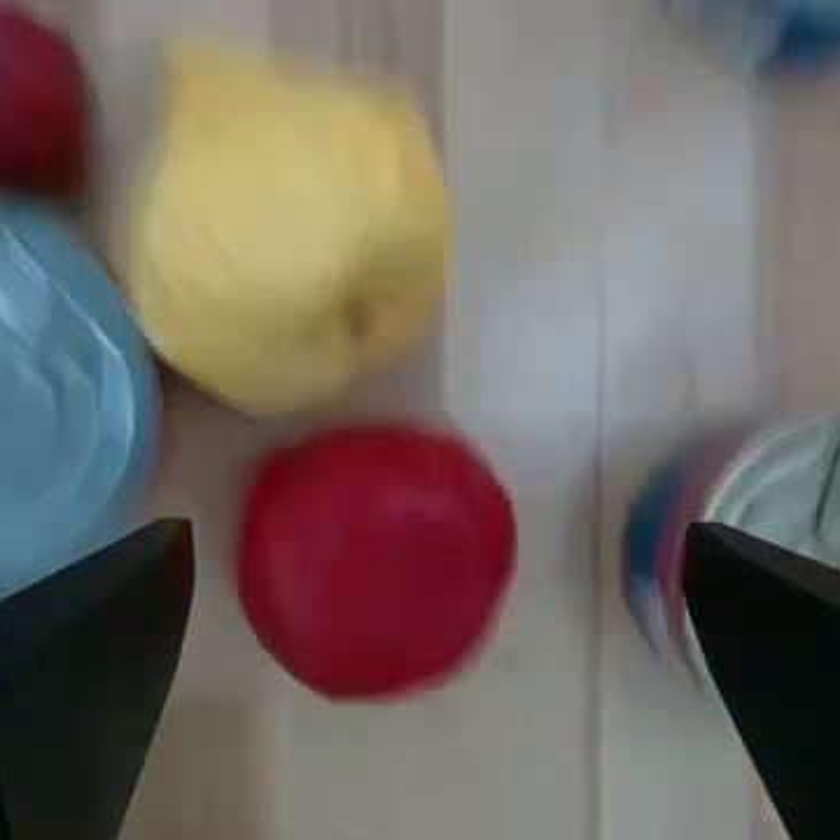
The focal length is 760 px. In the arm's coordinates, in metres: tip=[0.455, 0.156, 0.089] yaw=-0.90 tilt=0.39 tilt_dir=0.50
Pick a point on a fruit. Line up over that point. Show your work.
Fruit: pixel (376, 540)
Spot straight below the gripper: (406, 520)
Error right in the picture ≈ -0.006 m
Error up in the picture ≈ -0.004 m
Picture right, in the arm's axes = (cos(yaw), sin(yaw)) = (cos(-0.90), sin(-0.90)) = (0.622, -0.783)
Picture up, in the arm's axes = (-sin(yaw), cos(yaw)) = (0.783, 0.622)
Move = error right * picture right + error up * picture up = -0.006 * (0.622, -0.783) + (-0.004) * (0.783, 0.622) = (-0.007, 0.002) m
Target = tip + move = (0.455, 0.156) + (-0.007, 0.002) = (0.448, 0.158) m
Distance to move = sqrt((-0.007)^2 + 0.002^2) = 0.007 m
Lined up to begin with (within 0.02 m)? 0.007 < 0.02, so yes
